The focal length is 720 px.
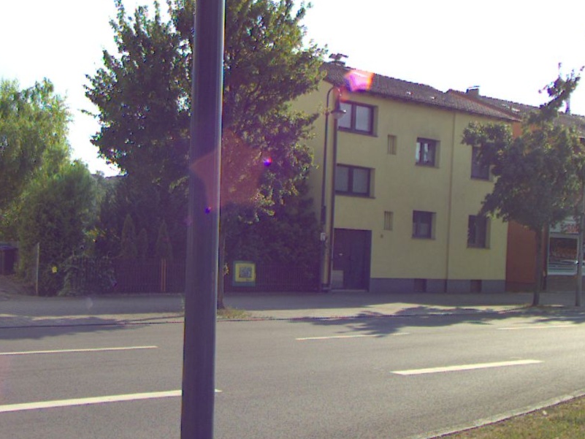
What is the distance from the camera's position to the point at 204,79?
2.69 m

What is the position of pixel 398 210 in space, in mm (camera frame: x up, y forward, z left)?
(326, 28951, -3882)

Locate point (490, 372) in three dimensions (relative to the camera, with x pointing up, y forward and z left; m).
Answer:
(-1.89, 9.85, -2.46)

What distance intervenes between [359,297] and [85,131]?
1028 centimetres

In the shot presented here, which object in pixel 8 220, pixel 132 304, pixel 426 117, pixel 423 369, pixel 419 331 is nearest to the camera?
pixel 423 369

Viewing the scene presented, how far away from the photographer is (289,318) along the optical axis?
1639cm

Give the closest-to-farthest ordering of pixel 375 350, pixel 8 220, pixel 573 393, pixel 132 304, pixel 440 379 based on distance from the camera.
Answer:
1. pixel 573 393
2. pixel 440 379
3. pixel 375 350
4. pixel 132 304
5. pixel 8 220

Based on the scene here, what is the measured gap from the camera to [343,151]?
26.9 meters

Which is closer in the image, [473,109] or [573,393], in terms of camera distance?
[573,393]

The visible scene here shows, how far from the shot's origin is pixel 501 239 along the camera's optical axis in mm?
33520

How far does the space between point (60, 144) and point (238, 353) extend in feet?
57.0

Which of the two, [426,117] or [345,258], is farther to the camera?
[426,117]

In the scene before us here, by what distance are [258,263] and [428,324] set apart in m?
9.34

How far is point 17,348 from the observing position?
9.60 metres

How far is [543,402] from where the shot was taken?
7.37 meters

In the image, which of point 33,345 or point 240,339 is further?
point 240,339

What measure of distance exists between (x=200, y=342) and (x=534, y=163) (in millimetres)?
16005

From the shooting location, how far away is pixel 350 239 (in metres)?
27.6

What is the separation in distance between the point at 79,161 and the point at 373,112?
36.1 ft

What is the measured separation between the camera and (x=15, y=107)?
29519mm

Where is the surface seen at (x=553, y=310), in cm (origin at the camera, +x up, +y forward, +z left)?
(-254, 2240, -724)

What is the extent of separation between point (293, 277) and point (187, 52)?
911 inches

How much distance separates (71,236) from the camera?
23.6 meters
